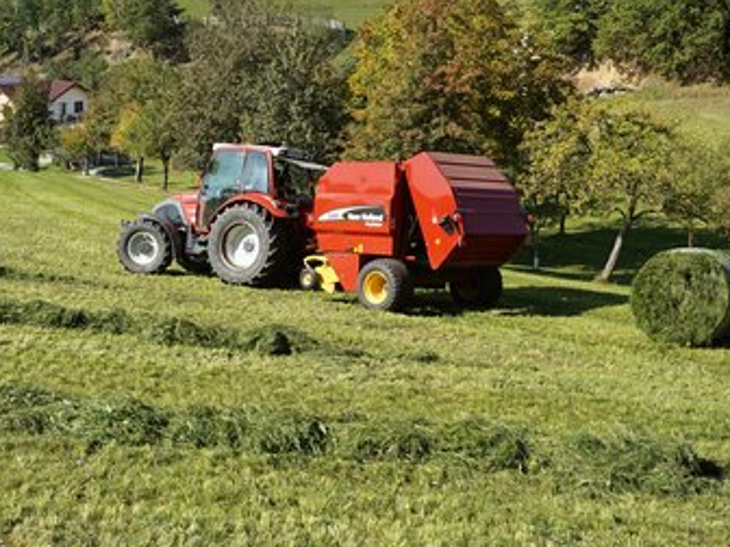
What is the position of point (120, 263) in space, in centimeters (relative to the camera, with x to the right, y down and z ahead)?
(-533, -23, 2335)

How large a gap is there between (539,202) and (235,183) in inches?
661

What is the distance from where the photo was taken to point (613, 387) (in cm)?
1437

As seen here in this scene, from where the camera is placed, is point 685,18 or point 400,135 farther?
point 685,18

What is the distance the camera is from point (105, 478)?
9.40 metres

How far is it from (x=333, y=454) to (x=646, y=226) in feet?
118

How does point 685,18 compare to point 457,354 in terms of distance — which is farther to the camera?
point 685,18

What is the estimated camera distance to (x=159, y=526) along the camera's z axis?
8.42 m

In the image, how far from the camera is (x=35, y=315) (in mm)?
16197

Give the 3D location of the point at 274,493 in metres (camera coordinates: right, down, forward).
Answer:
(-0.77, 1.87, 9.34)

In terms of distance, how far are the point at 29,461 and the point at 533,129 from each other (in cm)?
2629

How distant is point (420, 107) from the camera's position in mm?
32568

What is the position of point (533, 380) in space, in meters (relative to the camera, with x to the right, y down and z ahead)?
(2.24, 1.41, 14.43)

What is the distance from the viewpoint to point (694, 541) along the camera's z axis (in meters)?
8.82

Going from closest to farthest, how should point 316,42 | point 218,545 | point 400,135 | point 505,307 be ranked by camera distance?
point 218,545 < point 505,307 < point 400,135 < point 316,42

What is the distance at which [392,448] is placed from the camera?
10718mm

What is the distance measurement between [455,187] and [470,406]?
19.6 feet

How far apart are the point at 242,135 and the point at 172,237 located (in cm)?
1985

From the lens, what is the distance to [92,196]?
46213 mm

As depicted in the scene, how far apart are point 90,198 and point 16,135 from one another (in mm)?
24733

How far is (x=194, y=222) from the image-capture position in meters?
21.8

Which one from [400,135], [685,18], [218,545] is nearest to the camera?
[218,545]

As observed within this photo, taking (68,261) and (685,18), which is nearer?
(68,261)
